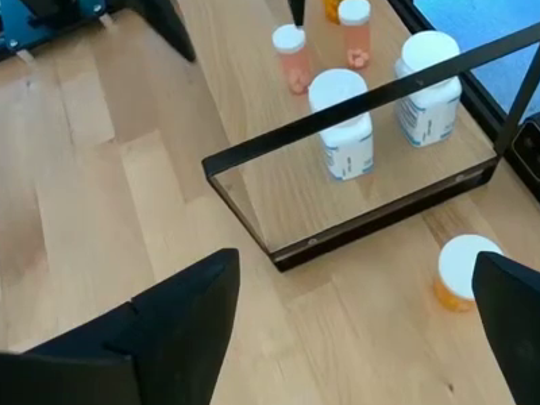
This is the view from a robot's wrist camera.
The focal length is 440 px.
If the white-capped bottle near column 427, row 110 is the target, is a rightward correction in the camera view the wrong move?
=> No.
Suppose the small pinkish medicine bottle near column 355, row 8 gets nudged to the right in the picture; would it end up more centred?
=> No.
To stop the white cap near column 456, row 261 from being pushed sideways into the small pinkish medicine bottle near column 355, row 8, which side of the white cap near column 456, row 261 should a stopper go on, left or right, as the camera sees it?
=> Left.
